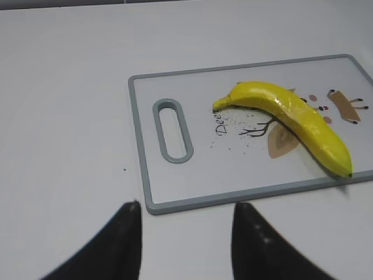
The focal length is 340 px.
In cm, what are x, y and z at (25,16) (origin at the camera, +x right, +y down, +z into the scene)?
(-28.1, -21.6, 59.9)

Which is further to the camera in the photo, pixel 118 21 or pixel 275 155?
pixel 118 21

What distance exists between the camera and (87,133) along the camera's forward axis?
437 millimetres

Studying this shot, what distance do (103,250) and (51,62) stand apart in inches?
19.56

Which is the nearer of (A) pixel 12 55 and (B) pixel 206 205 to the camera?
(B) pixel 206 205

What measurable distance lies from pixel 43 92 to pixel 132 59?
139 mm

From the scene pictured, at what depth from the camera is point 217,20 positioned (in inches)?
23.88

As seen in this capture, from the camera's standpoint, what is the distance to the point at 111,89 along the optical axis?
0.489 metres

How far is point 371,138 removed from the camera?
1.436ft

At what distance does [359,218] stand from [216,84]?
0.247 m

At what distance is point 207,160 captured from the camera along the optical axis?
0.410 metres

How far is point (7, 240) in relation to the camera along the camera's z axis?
0.346 meters

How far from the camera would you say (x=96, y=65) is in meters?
0.522

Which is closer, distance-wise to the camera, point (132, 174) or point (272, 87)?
point (132, 174)

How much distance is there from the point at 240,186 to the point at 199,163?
54 millimetres

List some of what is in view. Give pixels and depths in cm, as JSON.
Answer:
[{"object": "board", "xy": [165, 206], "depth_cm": 36.8}]

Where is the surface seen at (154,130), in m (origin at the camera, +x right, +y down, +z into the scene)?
(-0.040, -0.012, 0.438)

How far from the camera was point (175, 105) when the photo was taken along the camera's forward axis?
1.523ft
